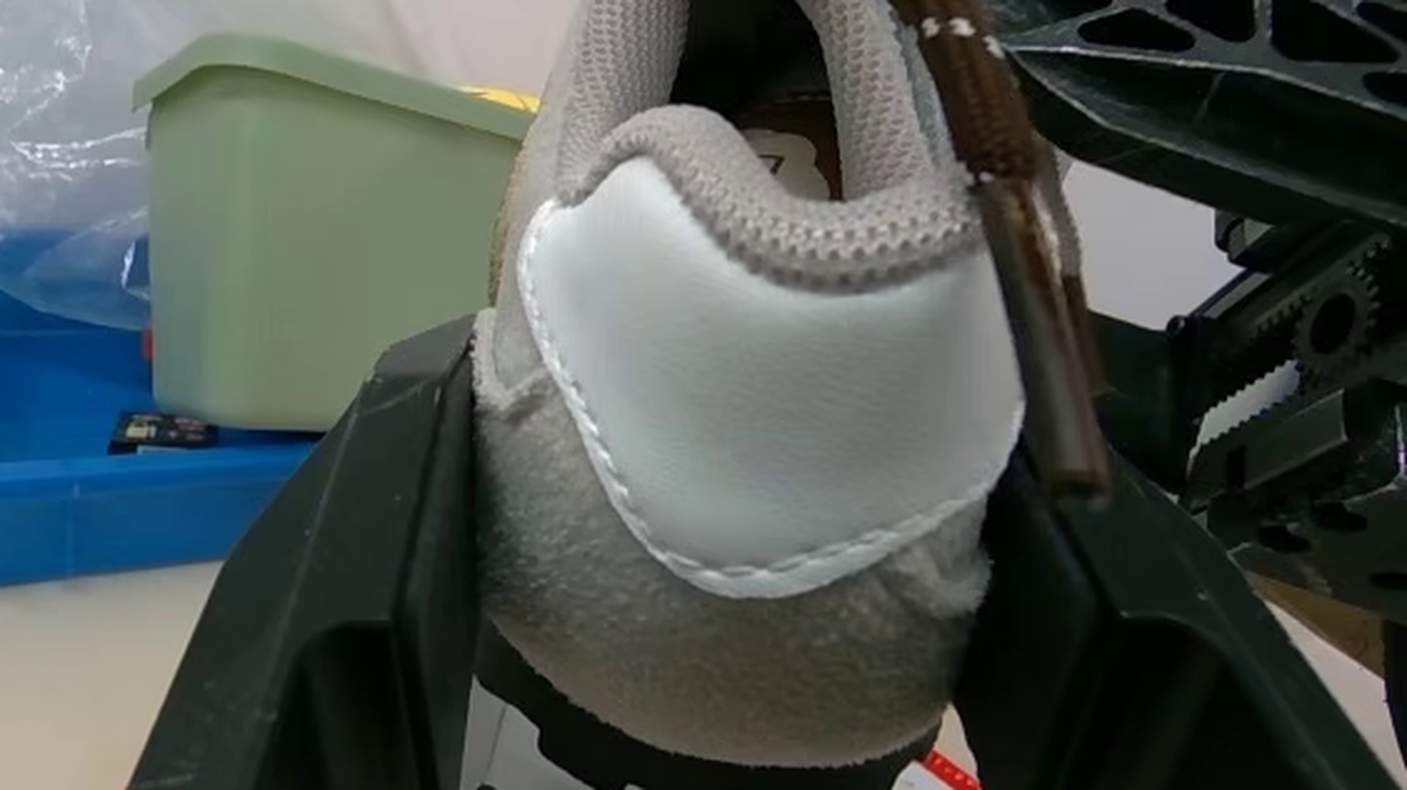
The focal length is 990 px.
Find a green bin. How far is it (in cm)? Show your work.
Pixel: (318, 236)
Edge pixels: (252, 429), (344, 58)
Size in the image = √((344 − 252)² + (429 − 58)²) = 382 px
Actual size ≈ 15.6 cm
Distance from the camera = focal length × actual size / size in the image = 990 × 15.6 / 382 = 40.4 cm
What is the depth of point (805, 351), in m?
0.063
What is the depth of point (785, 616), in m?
0.069
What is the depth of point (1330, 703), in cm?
6.1
